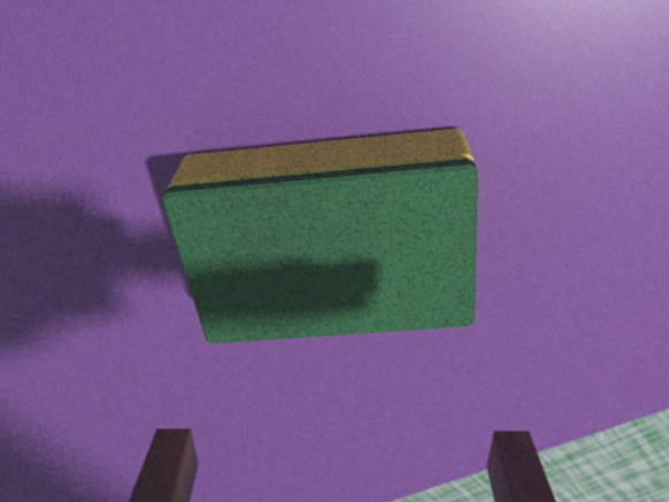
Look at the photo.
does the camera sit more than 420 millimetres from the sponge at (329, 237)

nope

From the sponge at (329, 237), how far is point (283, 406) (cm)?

About 11.0 centimetres.

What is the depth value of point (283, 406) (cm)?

Looks like 25.7 centimetres.

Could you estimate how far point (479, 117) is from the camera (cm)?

18.3 centimetres or so.

